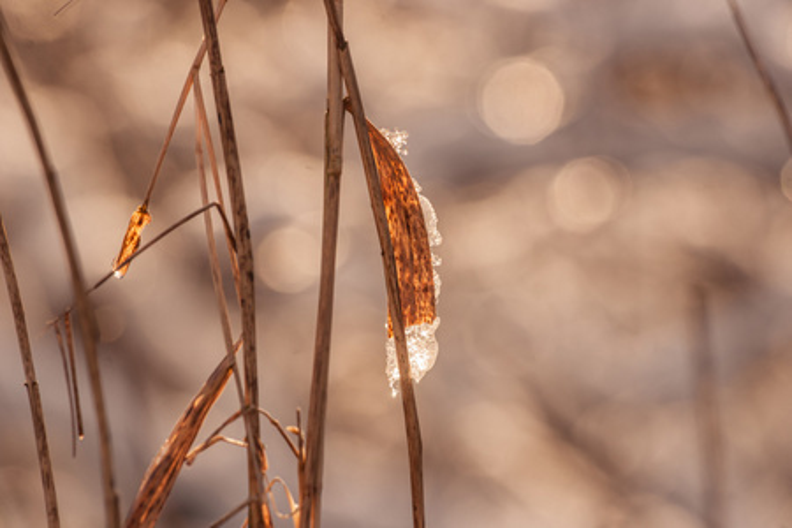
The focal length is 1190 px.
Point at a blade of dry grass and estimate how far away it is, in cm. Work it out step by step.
Location: (164, 234)
Endpoints: (87, 293), (222, 212)
Size in pixels = √((222 - 87)² + (293 - 212)²) = 157 px
Physical size ≈ 3.1 cm
Depth = focal length · physical size / size in pixels = 1190 · 3.1 / 157 = 23.5 cm
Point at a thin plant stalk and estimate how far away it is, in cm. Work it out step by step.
Location: (210, 227)
Endpoints: (196, 73), (242, 407)
Size in pixels = √((242 - 196)² + (407 - 73)²) = 337 px
Physical size ≈ 7.4 cm
Depth = focal length · physical size / size in pixels = 1190 · 7.4 / 337 = 26.1 cm
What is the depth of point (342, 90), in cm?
24.2
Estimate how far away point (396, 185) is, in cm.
26.7
